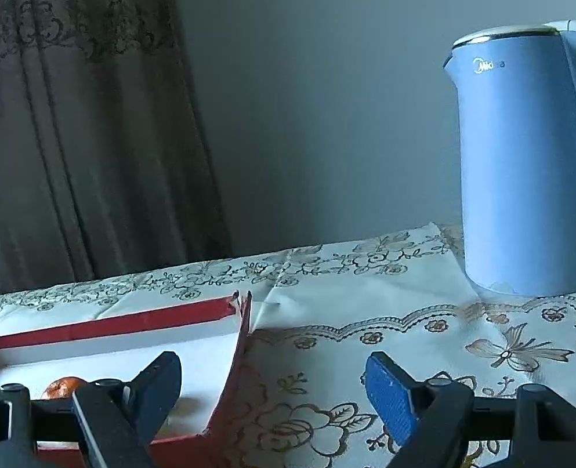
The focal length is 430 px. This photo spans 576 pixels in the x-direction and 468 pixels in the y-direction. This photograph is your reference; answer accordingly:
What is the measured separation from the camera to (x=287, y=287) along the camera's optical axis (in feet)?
1.501

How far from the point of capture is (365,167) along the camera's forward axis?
1079 millimetres

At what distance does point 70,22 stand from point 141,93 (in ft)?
1.043

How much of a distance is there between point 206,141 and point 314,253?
0.864 m

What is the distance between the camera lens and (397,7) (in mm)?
902

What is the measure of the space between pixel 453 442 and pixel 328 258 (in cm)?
46.9

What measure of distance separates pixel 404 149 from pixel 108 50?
859 mm

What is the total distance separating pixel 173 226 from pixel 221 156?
259 millimetres

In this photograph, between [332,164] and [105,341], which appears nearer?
[105,341]

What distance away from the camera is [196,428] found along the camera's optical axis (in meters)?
0.250

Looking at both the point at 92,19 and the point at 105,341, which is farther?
the point at 92,19

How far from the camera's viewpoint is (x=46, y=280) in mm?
876

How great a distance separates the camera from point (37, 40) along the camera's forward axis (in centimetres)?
85.0

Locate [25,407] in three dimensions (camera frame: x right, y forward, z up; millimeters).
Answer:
(-55, 73, -36)

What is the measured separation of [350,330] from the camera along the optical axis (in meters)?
0.346

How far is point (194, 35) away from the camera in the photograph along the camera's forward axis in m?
1.227

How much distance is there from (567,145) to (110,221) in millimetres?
995

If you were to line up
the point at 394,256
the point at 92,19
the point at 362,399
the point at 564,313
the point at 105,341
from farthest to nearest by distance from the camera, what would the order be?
the point at 92,19
the point at 394,256
the point at 105,341
the point at 564,313
the point at 362,399

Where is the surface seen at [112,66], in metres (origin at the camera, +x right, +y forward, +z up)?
(-0.498, 1.108, 0.487)

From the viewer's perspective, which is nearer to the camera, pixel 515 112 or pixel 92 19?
pixel 515 112

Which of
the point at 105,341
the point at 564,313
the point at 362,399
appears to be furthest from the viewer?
the point at 105,341

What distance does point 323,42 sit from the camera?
102.9 centimetres

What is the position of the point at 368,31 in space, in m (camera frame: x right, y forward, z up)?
(0.196, 0.958, 0.492)
